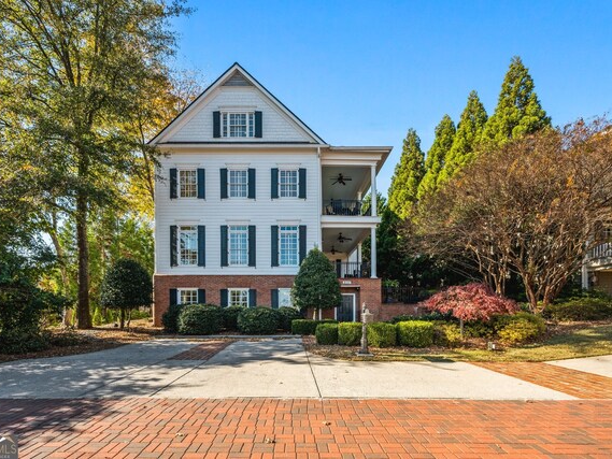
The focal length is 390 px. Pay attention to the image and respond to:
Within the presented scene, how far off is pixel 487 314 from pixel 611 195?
745 cm

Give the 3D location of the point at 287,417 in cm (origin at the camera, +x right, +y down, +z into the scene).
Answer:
(-26, 260, 533)

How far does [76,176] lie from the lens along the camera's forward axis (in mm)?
14724

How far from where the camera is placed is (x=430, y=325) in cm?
1204

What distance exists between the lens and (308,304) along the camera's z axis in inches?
640

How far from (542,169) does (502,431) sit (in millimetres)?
12325

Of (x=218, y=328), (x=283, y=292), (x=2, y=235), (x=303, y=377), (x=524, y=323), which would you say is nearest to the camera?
(x=303, y=377)

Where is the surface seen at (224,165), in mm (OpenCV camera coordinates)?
(-4220, -3320, 19747)

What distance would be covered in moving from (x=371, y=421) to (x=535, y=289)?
1857 centimetres

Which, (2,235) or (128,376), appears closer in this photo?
(128,376)

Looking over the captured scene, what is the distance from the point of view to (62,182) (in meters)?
14.0

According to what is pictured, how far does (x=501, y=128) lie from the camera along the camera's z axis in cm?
2414

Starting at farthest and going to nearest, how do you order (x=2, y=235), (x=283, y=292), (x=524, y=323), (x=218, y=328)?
(x=283, y=292)
(x=218, y=328)
(x=524, y=323)
(x=2, y=235)

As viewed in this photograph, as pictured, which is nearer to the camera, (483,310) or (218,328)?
(483,310)

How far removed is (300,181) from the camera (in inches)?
782

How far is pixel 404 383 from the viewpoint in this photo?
24.3ft

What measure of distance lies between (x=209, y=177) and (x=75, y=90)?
6879mm

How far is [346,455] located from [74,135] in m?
15.5

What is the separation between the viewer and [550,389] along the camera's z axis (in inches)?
279

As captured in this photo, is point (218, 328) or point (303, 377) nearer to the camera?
point (303, 377)

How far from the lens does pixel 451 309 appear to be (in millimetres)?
12589

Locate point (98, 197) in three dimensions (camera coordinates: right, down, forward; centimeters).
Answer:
(-825, -128, 1507)

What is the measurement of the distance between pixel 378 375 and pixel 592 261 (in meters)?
20.1
